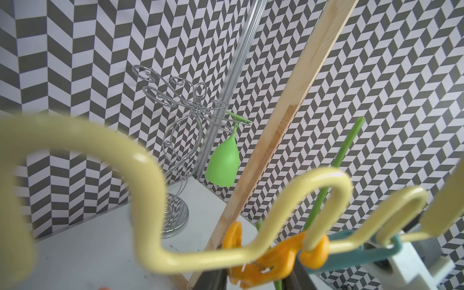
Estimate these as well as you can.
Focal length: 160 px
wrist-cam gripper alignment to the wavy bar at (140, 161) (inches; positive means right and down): (-0.9, -2.8)
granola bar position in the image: no granola bar in this image
